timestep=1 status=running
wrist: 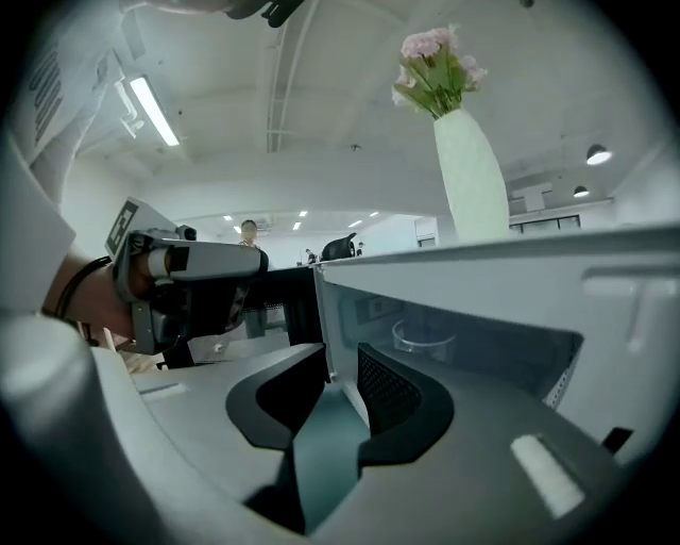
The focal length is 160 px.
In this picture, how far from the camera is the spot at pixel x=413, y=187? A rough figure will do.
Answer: About 13 ft
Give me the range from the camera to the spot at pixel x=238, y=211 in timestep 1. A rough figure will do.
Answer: About 9 ft
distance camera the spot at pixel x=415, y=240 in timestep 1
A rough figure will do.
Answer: About 20 ft
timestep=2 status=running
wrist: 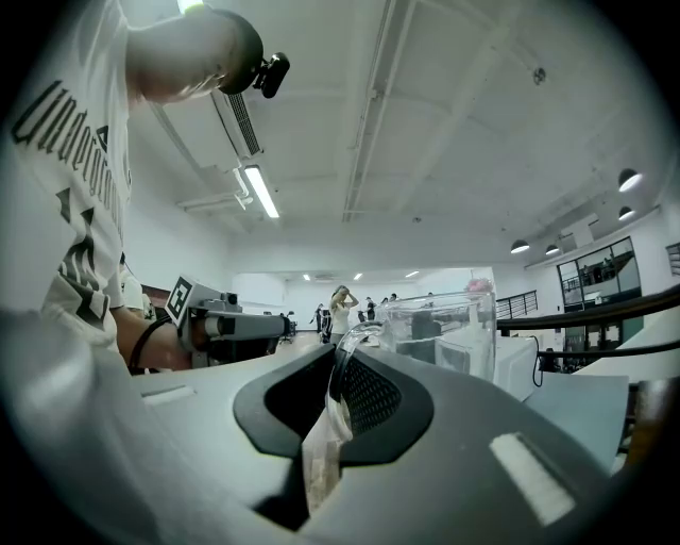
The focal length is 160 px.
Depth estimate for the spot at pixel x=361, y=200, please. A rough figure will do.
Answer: About 11 ft
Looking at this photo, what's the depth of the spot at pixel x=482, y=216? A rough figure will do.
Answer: About 12 ft
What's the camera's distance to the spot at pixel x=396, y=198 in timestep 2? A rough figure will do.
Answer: About 11 ft
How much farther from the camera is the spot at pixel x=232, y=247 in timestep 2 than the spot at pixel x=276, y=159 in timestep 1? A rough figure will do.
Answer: 3 ft
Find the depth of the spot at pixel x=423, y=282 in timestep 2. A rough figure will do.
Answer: About 19 ft
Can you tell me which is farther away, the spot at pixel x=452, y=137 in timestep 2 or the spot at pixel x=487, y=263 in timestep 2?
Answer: The spot at pixel x=487, y=263 in timestep 2
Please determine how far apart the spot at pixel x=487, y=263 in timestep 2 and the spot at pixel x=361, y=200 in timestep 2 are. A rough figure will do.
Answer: About 15 ft
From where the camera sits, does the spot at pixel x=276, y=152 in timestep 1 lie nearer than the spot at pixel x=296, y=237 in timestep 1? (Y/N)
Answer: Y
